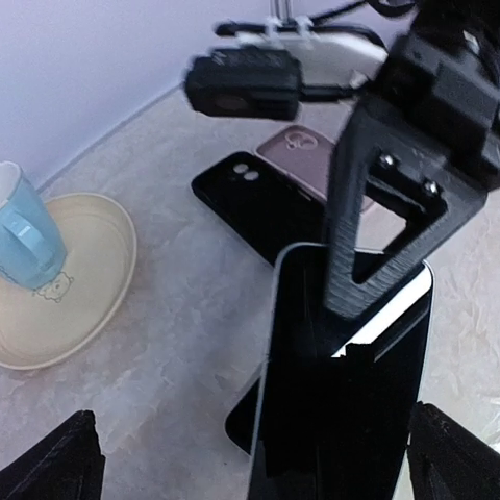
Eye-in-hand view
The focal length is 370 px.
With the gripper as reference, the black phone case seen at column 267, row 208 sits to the right.
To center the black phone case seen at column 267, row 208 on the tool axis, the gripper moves 1.7 centimetres right and 3.1 centimetres down.
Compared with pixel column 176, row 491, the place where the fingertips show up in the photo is higher.
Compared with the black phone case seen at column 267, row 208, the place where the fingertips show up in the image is lower.
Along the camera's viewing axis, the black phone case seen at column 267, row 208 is 35.1 centimetres out.
